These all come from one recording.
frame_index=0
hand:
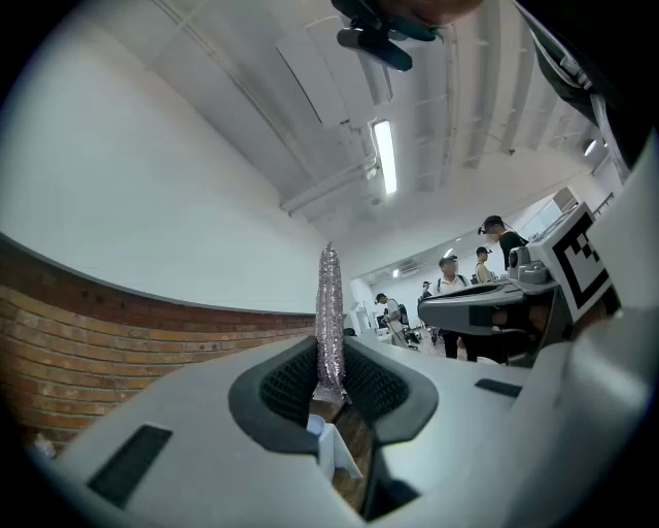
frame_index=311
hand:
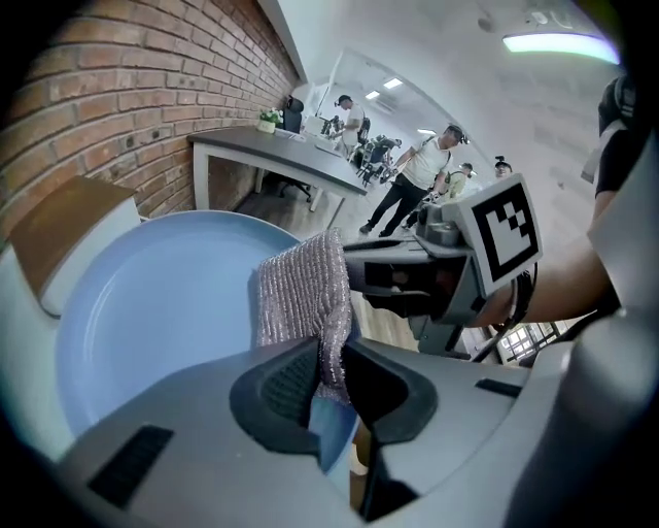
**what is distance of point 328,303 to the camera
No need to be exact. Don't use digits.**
Eleven centimetres.

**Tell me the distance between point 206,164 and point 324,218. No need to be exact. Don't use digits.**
One hundred fifty-eight centimetres.

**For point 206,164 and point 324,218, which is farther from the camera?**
Point 324,218.

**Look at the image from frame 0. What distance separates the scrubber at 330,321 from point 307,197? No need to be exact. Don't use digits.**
Two hundred twenty-three centimetres.

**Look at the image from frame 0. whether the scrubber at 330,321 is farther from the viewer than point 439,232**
No.

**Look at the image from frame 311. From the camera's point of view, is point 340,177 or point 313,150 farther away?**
Point 313,150.

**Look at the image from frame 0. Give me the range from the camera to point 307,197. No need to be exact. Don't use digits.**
Two hundred ten centimetres.

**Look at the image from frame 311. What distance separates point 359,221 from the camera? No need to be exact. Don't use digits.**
Two hundred forty-eight centimetres.

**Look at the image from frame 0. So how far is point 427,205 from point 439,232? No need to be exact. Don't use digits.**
Seventy-three centimetres.

